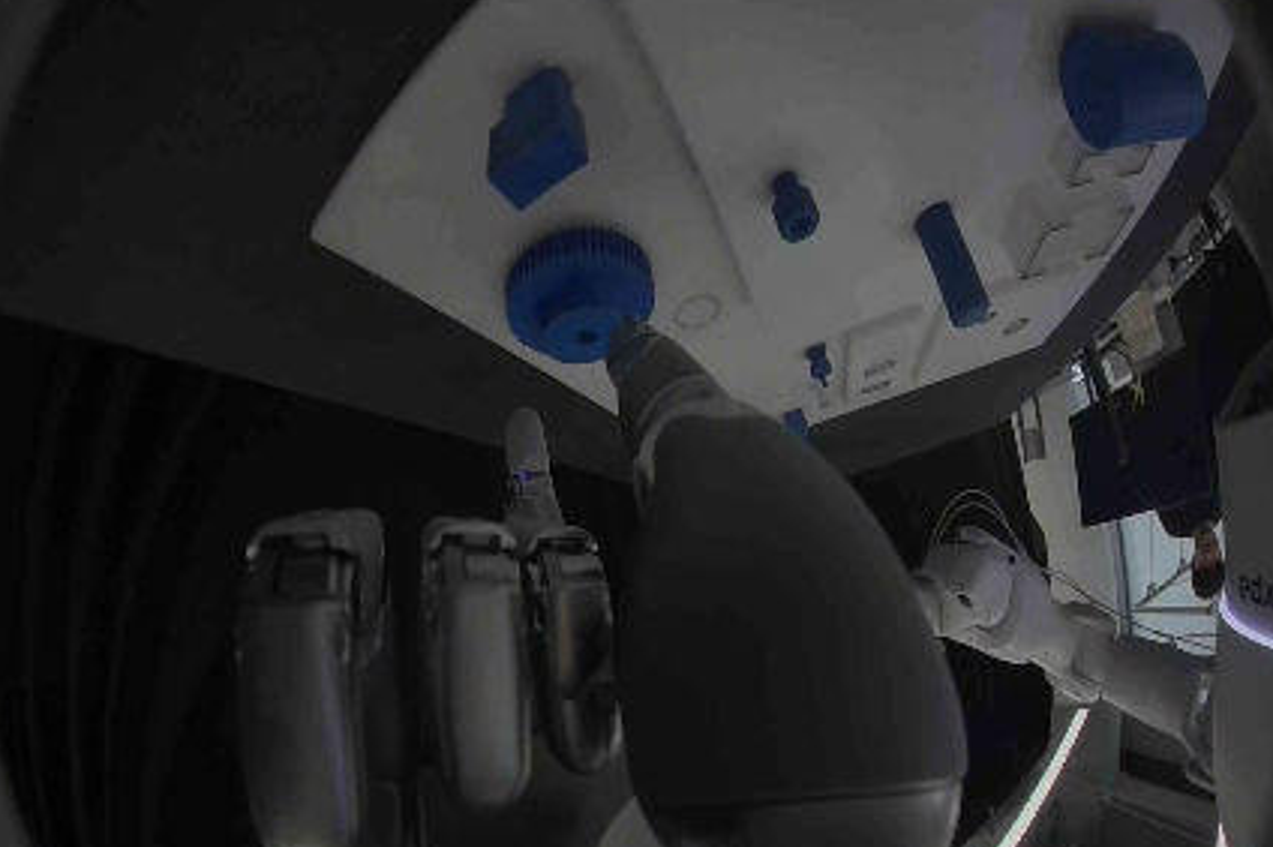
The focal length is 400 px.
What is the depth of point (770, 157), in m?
0.100
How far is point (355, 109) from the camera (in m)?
0.079
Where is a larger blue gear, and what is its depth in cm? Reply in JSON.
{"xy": [565, 295], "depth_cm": 13.9}
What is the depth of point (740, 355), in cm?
23.5
